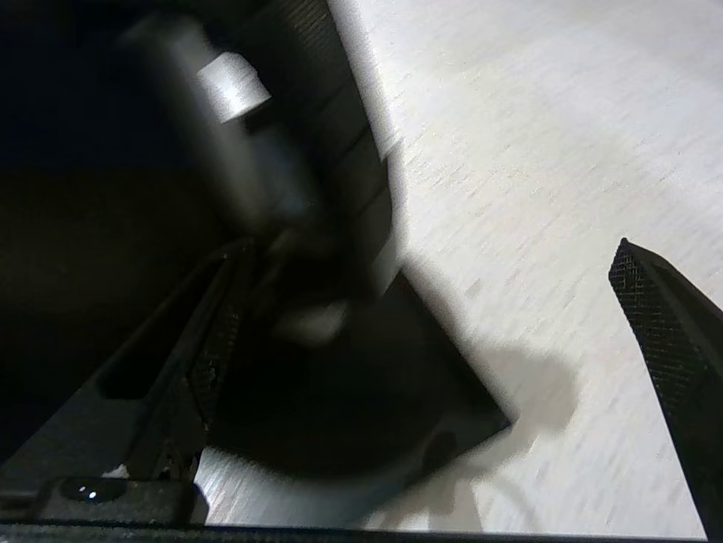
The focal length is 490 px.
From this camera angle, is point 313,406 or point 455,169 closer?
point 313,406

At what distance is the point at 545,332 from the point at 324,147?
0.152 metres

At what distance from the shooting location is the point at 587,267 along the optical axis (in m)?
0.244

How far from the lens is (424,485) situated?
0.194m

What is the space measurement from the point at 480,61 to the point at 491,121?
0.226 feet

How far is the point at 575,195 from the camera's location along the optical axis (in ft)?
0.892

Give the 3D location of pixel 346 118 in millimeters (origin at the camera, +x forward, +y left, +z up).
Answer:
(125, 3, 39)

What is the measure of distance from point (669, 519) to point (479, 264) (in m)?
0.135

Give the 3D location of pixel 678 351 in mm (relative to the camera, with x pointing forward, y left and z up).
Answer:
(89, -60, -15)

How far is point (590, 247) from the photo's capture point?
250 millimetres

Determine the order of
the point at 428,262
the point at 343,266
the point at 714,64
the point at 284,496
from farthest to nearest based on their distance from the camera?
1. the point at 714,64
2. the point at 428,262
3. the point at 284,496
4. the point at 343,266

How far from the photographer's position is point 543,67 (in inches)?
13.52

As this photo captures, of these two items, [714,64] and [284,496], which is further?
[714,64]

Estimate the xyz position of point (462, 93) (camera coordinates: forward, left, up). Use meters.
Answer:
(0.335, -0.071, 0.122)

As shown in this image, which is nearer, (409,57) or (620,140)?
(620,140)

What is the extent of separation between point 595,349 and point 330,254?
14.2cm

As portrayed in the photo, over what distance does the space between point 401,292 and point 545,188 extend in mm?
111

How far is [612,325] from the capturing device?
0.225 meters

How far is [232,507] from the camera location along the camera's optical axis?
0.638ft

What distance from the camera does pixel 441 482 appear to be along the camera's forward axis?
194 millimetres

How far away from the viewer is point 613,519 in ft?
0.596

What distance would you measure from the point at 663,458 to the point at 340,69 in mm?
194

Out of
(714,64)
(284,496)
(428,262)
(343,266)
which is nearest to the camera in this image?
(343,266)
